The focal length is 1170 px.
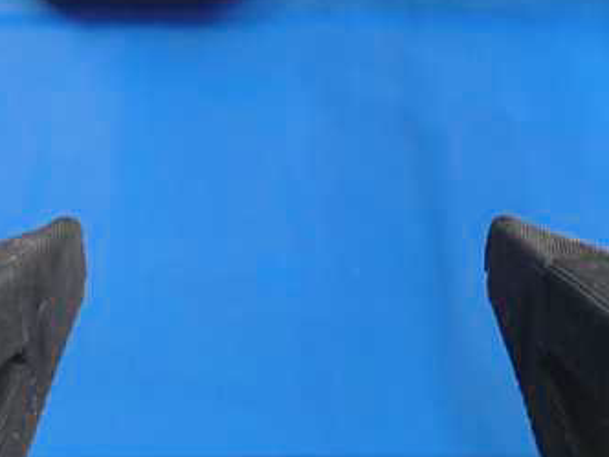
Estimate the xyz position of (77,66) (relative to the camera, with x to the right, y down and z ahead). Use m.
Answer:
(-0.116, -0.082, 0.591)

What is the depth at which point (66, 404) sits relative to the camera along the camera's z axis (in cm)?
46.4

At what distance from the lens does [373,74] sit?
2.003ft

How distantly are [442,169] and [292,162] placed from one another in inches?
2.89

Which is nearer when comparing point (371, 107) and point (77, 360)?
point (77, 360)

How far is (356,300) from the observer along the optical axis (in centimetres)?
51.2

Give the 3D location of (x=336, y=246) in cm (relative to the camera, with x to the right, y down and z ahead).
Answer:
(1.5, 0.8, 53.1)

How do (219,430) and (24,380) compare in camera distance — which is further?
(219,430)

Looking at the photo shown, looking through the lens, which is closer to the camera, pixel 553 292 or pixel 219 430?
pixel 553 292

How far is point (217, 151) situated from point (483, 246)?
134 millimetres

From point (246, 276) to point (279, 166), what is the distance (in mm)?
70

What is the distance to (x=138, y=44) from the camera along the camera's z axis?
1.993ft

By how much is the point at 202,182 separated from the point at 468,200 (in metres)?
0.127

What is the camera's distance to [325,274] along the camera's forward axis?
52.0cm

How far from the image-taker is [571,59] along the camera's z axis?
0.634 meters

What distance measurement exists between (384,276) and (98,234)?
130 millimetres

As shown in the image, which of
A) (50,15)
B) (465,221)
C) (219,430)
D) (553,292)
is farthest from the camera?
(50,15)

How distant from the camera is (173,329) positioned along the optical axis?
0.493 metres

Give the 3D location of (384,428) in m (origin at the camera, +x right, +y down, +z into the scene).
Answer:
(0.032, 0.080, 0.471)

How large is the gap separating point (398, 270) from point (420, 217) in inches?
1.37

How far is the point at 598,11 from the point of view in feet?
2.170

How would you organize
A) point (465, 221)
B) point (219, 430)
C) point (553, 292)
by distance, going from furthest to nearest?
point (465, 221)
point (219, 430)
point (553, 292)

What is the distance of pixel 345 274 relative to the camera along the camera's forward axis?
52.1 centimetres
